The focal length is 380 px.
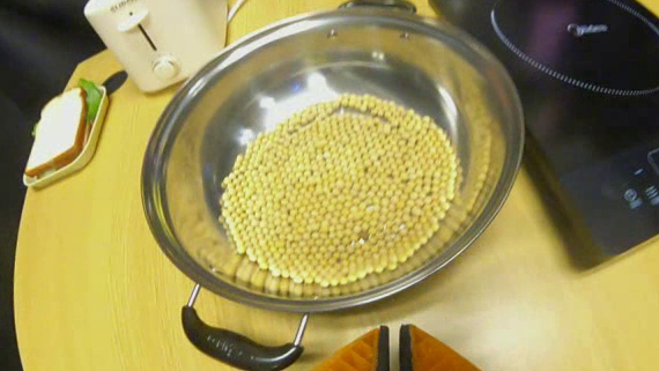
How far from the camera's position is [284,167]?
310 millimetres

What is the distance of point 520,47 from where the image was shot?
0.836ft

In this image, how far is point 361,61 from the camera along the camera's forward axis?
303 millimetres

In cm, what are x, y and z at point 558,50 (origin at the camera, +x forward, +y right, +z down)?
(24.3, 18.4, -12.9)

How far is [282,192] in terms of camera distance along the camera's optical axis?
298 millimetres

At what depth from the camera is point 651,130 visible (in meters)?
0.182

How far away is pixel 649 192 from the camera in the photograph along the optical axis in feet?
0.534

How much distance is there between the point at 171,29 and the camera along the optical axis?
0.350m

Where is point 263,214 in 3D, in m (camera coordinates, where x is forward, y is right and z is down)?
(0.290, -0.053, 0.026)

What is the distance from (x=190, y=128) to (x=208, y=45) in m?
0.175

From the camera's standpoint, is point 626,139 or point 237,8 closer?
point 626,139

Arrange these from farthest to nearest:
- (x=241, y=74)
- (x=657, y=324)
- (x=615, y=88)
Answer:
1. (x=241, y=74)
2. (x=615, y=88)
3. (x=657, y=324)

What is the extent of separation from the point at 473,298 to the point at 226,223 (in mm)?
194

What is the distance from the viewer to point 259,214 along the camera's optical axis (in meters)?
0.290

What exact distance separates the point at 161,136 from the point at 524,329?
0.296 metres

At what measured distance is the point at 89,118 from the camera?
0.411 m

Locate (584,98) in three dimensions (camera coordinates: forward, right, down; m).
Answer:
(0.212, 0.179, -0.072)

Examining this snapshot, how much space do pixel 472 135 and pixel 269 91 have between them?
0.181 meters

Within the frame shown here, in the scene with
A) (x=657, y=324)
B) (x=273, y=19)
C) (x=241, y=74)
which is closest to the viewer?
(x=657, y=324)

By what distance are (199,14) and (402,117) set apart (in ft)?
0.886

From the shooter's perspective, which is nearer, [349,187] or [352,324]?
[352,324]

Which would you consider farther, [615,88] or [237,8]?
[237,8]

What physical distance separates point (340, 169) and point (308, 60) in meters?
0.115
